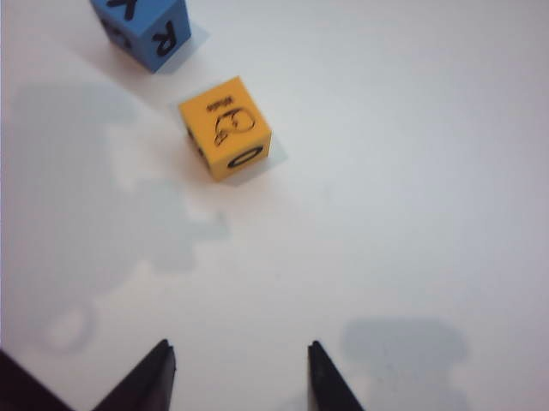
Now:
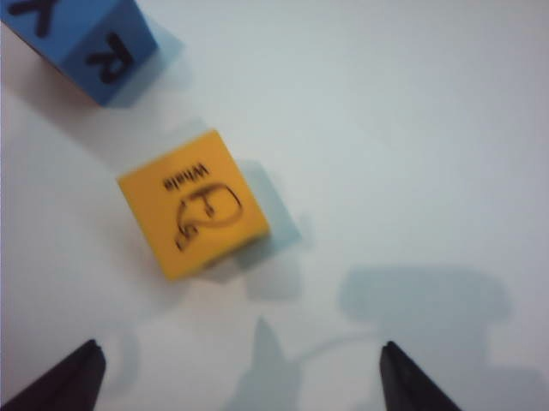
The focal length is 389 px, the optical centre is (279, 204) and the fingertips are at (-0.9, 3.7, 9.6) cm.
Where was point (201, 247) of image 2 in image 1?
[229, 145]
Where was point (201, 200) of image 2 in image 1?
[230, 117]
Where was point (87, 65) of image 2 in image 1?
[152, 42]
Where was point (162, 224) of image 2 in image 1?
[206, 131]
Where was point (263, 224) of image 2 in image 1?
[268, 132]
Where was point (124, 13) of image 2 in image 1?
[178, 8]
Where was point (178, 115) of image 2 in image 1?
[207, 78]
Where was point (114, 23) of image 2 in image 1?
[172, 15]
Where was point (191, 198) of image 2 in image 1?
[224, 116]
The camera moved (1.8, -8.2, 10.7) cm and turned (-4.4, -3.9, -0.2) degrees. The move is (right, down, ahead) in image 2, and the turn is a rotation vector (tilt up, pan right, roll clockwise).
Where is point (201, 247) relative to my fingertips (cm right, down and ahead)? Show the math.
Match in image 1: (229, 145)
Lens distortion: small
Corrected for the turn = (229, 145) rotated by (4.4, 3.9, 0.2) degrees = (255, 114)
Disparity in y = 114 - 247 = -133 px
Pixels from centre = 114 - 204 = -90 px
Depth = (focal length × move down - pixels from centre × move ahead) / disparity = (389 × (-8.2) - (-90) × 10.7) / (-133) = (-3189.8 - (-963)) / (-133) = -2226.8 / (-133) = 16.7 cm
Right of the camera = (x - centre x) × depth / focal length = (201 - 279) × 16.7 / 389 = -3.3 cm
Down from the camera = (y - centre y) × depth / focal length = (247 - 204) × 16.7 / 389 = 1.8 cm
From the fingertips = (right, down, depth) - fingertips = (-3.3, 1.8, 16.7) - (-0.9, 3.7, 9.6) = (-2.4, -1.9, 7.1) cm
Between the fingers? no
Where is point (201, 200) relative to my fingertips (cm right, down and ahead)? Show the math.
Match in image 1: (230, 117)
Lens distortion: small
Corrected for the turn = (230, 117) rotated by (4.4, 3.9, 0.2) degrees = (256, 86)
Disparity in y = 86 - 200 = -114 px
Pixels from centre = 86 - 204 = -118 px
Depth = (focal length × move down - pixels from centre × move ahead) / disparity = (389 × (-8.2) - (-118) × 10.7) / (-114) = (-3189.8 - (-1262.6)) / (-114) = -1927.2 / (-114) = 16.9 cm
Right of the camera = (x - centre x) × depth / focal length = (201 - 279) × 16.9 / 389 = -3.4 cm
Down from the camera = (y - centre y) × depth / focal length = (200 - 204) × 16.9 / 389 = -0.2 cm
From the fingertips = (right, down, depth) - fingertips = (-3.4, -0.2, 16.9) - (-0.9, 3.7, 9.6) = (-2.5, -3.9, 7.3) cm
Between the fingers? no
